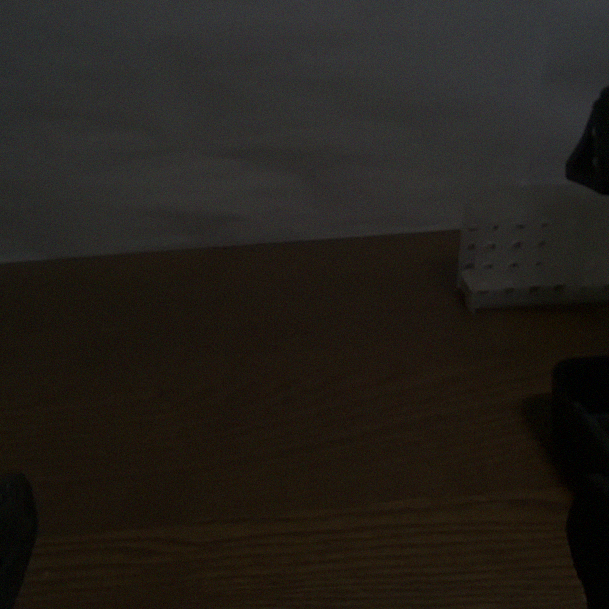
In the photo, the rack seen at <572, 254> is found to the right of the gripper.
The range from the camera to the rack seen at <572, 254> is 45.7 cm.
